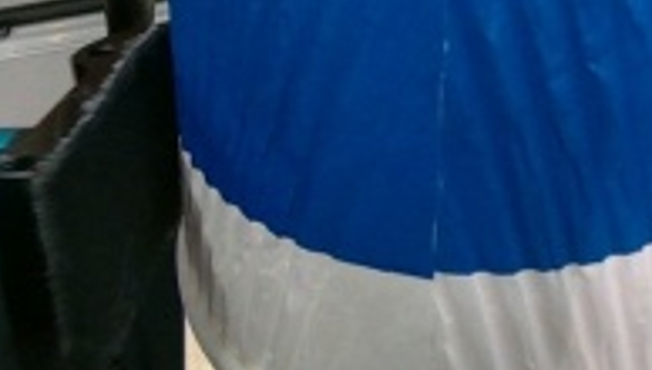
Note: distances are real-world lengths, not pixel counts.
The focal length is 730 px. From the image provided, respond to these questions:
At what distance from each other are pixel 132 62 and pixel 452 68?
0.046 m

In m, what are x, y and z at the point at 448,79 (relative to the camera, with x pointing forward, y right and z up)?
(0.067, 0.012, 0.010)

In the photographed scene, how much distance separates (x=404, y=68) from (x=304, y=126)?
13 millimetres

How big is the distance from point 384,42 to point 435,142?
11mm

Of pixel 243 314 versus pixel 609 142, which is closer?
pixel 609 142

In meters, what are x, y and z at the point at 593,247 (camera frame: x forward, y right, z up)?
(0.076, 0.028, -0.007)

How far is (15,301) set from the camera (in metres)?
0.078

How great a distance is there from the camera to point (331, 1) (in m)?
0.068

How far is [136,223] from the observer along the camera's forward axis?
94mm

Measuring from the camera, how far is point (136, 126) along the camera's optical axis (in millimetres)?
93

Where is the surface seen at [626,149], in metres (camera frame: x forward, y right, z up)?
(0.072, 0.031, 0.004)

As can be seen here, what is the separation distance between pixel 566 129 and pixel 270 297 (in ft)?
0.128

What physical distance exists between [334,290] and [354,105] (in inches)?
0.85

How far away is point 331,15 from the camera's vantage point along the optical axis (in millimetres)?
69

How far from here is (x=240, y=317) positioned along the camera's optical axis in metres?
0.092

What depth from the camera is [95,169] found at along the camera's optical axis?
8.4 centimetres

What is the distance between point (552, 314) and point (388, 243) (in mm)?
19

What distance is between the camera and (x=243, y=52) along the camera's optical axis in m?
0.077

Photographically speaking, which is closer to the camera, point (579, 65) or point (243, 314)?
point (579, 65)

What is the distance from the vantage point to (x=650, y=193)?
75 mm
